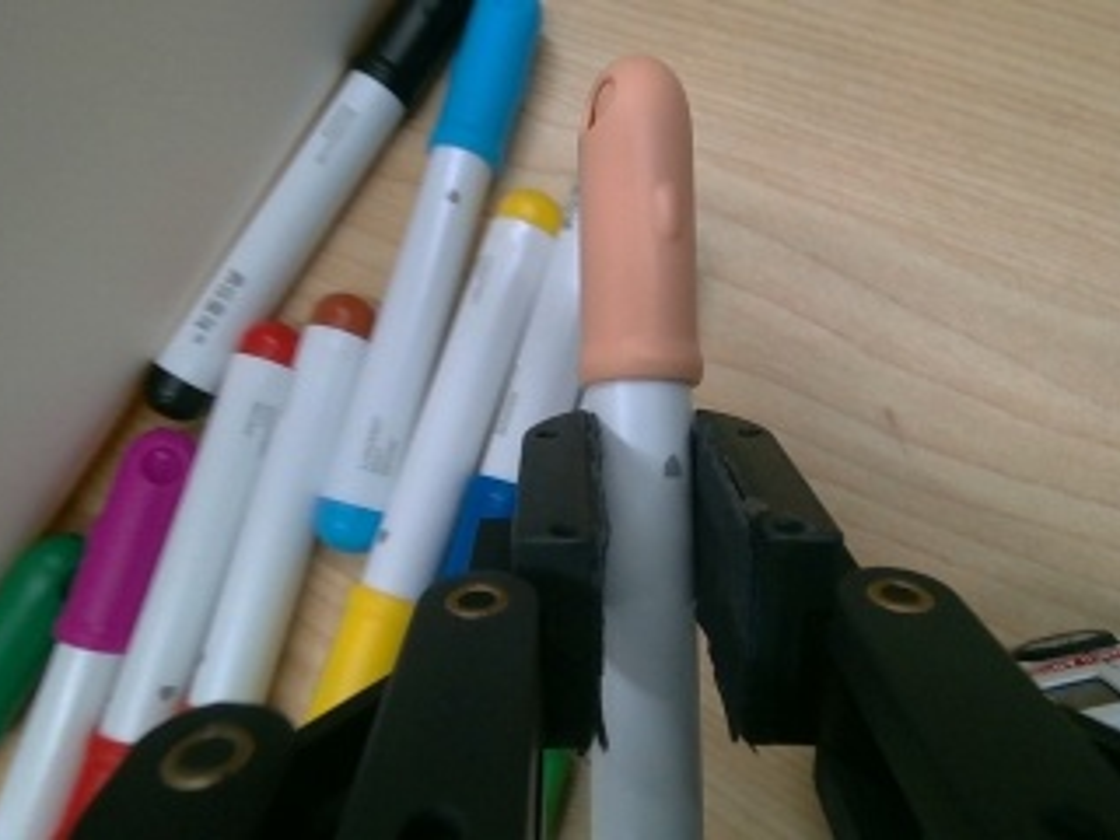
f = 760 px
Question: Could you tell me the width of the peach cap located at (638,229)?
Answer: 14mm

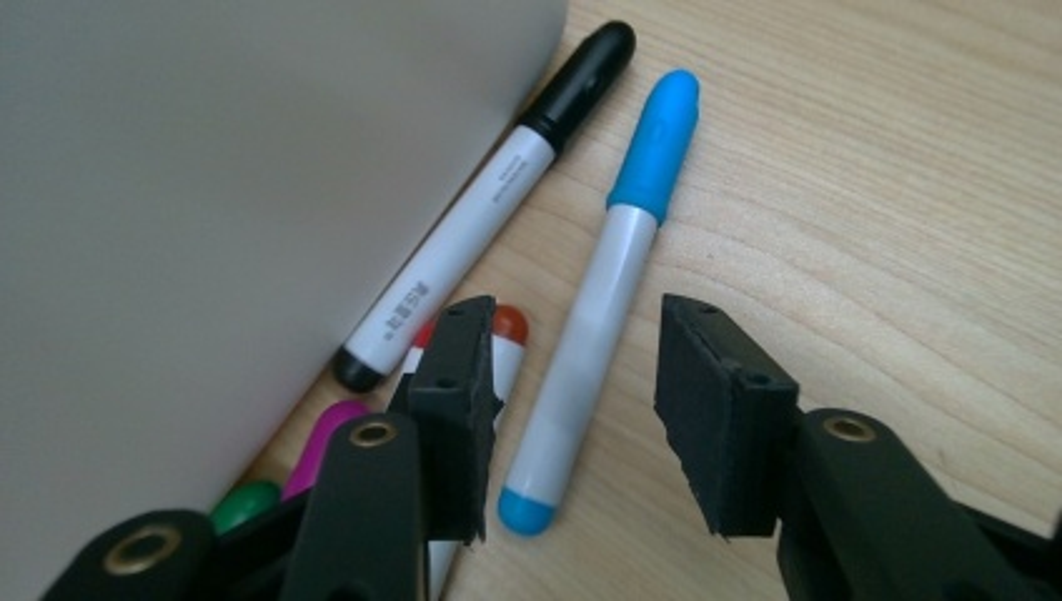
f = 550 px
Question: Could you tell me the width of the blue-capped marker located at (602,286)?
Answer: 13mm

